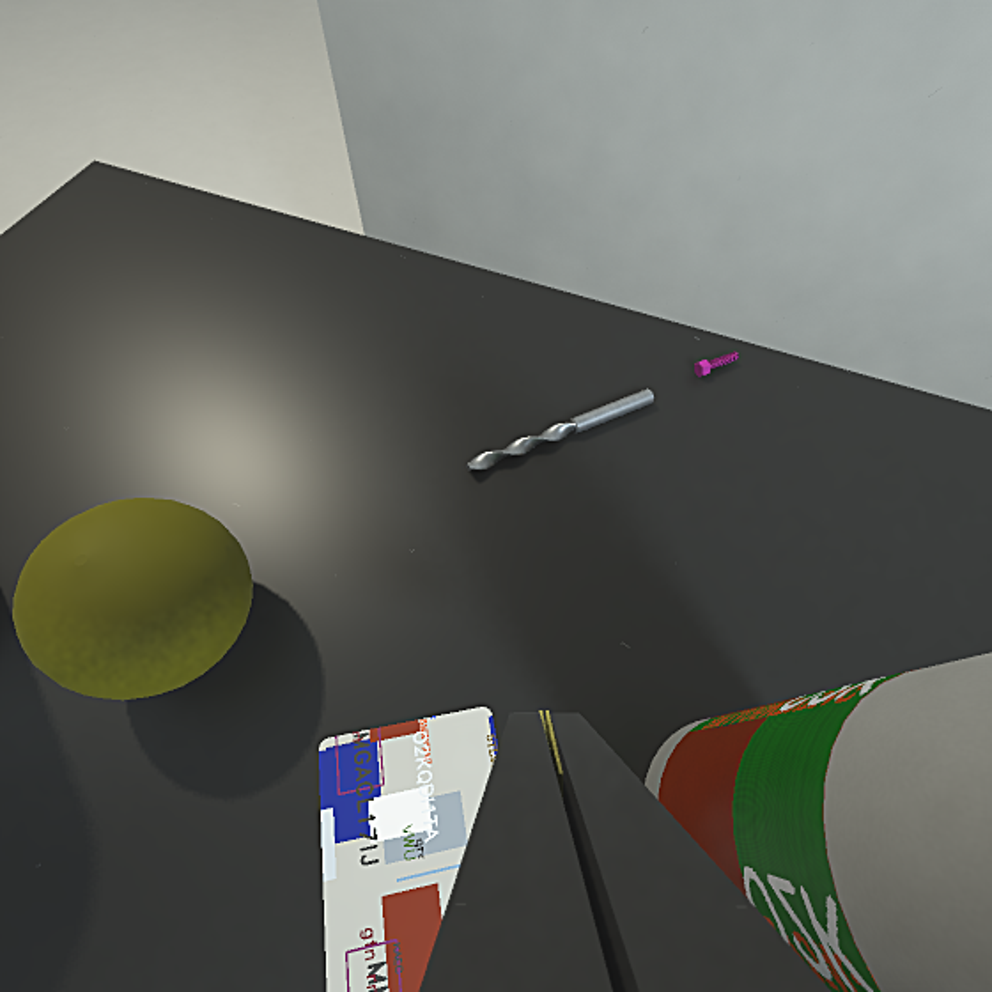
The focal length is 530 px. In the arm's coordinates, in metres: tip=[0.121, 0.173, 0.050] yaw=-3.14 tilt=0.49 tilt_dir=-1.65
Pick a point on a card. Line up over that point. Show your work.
Card: at (395, 842)
Where the gripper would land: (523, 737)
Error right in the picture: about -0.037 m
Error up in the picture: about -0.028 m
Picture right, in the arm's axes = (cos(yaw), sin(yaw)) = (cos(-3.14), sin(-3.14)) = (-1.000, -0.002)
Picture up, in the arm's axes = (-sin(yaw), cos(yaw)) = (0.002, -1.000)
Move = error right * picture right + error up * picture up = -0.037 * (-1.000, -0.002) + (-0.028) * (0.002, -1.000) = (0.037, 0.028) m
New position = tip + move = (0.121, 0.173) + (0.037, 0.028) = (0.158, 0.201) m
Length of the move = sqrt(0.037^2 + 0.028^2) = 0.046 m
Lined up before moving (within 0.02 m)? 0.046 >= 0.02, so no
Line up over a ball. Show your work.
Ball: at (131, 597)
Where the gripper would land: (523, 737)
Error right in the picture: about -0.100 m
Error up in the picture: about 0.027 m
Picture right, in the arm's axes = (cos(yaw), sin(yaw)) = (cos(-3.14), sin(-3.14)) = (-1.000, -0.002)
Picture up, in the arm's axes = (-sin(yaw), cos(yaw)) = (0.002, -1.000)
Move = error right * picture right + error up * picture up = -0.100 * (-1.000, -0.002) + 0.027 * (0.002, -1.000) = (0.100, -0.027) m
New position = tip + move = (0.121, 0.173) + (0.100, -0.027) = (0.221, 0.146) m
Length of the move = sqrt(0.100^2 + (-0.027)^2) = 0.104 m
Lined up before moving (within 0.02 m)? 0.104 >= 0.02, so no
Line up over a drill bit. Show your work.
Drill bit: at (564, 429)
Where the gripper would land: (523, 737)
Error right in the picture: about 0.017 m
Error up in the picture: about 0.115 m
Picture right, in the arm's axes = (cos(yaw), sin(yaw)) = (cos(-3.14), sin(-3.14)) = (-1.000, -0.002)
Picture up, in the arm's axes = (-sin(yaw), cos(yaw)) = (0.002, -1.000)
Move = error right * picture right + error up * picture up = 0.017 * (-1.000, -0.002) + 0.115 * (0.002, -1.000) = (-0.017, -0.115) m
New position = tip + move = (0.121, 0.173) + (-0.017, -0.115) = (0.104, 0.058) m
Length of the move = sqrt((-0.017)^2 + (-0.115)^2) = 0.116 m
Lined up before moving (within 0.02 m)? 0.116 >= 0.02, so no
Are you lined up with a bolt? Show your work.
Bolt: at (713, 364)
Where the gripper would land: (523, 737)
Error right in the picture: about 0.086 m
Error up in the picture: about 0.153 m
Picture right, in the arm's axes = (cos(yaw), sin(yaw)) = (cos(-3.14), sin(-3.14)) = (-1.000, -0.002)
Picture up, in the arm's axes = (-sin(yaw), cos(yaw)) = (0.002, -1.000)
Move = error right * picture right + error up * picture up = 0.086 * (-1.000, -0.002) + 0.153 * (0.002, -1.000) = (-0.086, -0.153) m
New position = tip + move = (0.121, 0.173) + (-0.086, -0.153) = (0.035, 0.020) m
Length of the move = sqrt((-0.086)^2 + (-0.153)^2) = 0.176 m
Lined up (within 0.02 m)? 0.176 >= 0.02, so no
